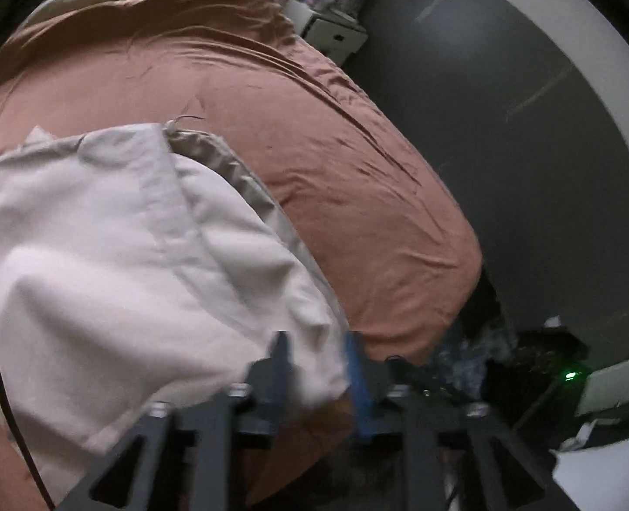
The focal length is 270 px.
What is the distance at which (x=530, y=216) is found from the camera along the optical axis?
3.240ft

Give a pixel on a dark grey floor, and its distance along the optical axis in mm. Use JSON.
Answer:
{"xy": [510, 119], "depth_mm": 882}

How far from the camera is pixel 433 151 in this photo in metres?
1.264

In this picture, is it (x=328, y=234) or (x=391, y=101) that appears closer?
(x=328, y=234)

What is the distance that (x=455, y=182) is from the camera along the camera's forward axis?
4.089ft

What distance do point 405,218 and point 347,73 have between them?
4.784 feet

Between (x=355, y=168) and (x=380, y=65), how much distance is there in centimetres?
129.7

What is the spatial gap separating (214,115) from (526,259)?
146.3 centimetres

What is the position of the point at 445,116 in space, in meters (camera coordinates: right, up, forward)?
(0.669, 0.727, 1.131)

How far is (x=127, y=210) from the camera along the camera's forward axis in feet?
0.531

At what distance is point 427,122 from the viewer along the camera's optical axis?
3.990 feet

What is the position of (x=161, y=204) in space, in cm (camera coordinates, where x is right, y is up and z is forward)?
(-10.9, 3.8, 16.7)

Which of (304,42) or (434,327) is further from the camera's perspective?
(304,42)

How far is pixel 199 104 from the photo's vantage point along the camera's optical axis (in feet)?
1.086

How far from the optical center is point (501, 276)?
1.204 m

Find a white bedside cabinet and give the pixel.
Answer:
(331, 33)

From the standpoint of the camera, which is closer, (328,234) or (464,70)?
(328,234)

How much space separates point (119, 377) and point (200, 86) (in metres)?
0.429

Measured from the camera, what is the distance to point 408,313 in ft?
1.160
